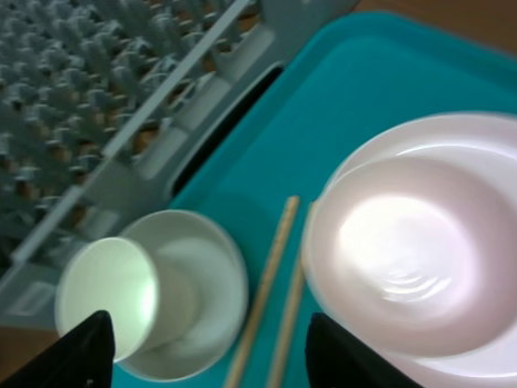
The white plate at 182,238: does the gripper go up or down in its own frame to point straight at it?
down

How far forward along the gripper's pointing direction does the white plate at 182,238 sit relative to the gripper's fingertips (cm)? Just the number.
19

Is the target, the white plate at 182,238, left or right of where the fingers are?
left

